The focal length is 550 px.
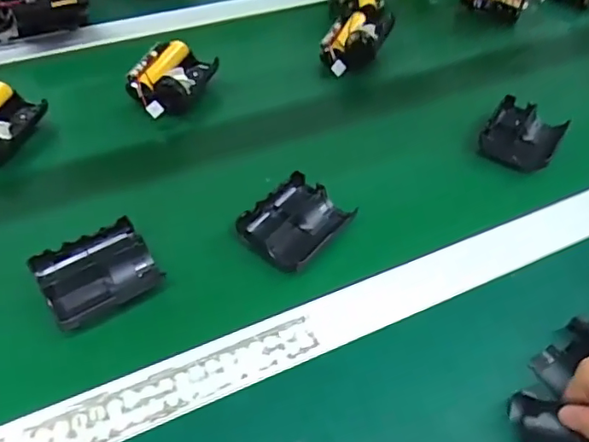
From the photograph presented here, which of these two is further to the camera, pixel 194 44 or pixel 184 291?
pixel 194 44

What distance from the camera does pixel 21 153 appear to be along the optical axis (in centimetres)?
51.6

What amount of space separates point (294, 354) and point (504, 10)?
1.817 ft

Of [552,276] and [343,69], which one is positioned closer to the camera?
[552,276]

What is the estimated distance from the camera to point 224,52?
712 millimetres

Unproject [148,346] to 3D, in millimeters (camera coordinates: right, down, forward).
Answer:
(-150, 129, 567)

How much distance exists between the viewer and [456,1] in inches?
30.19

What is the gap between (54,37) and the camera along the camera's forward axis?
2.058ft

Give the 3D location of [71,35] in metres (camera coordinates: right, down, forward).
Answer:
(-0.255, -0.212, 0.629)

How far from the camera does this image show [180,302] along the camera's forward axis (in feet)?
1.921

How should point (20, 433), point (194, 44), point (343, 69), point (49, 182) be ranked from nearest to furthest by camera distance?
point (20, 433), point (49, 182), point (343, 69), point (194, 44)

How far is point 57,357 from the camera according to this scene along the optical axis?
526mm

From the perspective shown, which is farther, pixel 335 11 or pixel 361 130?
pixel 335 11

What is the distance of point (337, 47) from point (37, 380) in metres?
0.454

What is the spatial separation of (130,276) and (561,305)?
32.9cm

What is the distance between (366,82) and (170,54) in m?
0.214

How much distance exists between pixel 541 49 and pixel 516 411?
64.1 centimetres

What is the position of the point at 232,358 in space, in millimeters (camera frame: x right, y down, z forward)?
(-43, 95, 380)

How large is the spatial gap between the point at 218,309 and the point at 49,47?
349mm

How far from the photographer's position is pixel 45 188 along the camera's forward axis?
529 millimetres

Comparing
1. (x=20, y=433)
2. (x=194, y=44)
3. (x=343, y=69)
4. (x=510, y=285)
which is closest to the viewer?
(x=20, y=433)

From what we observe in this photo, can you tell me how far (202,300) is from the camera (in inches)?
23.40

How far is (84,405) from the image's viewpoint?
0.354m
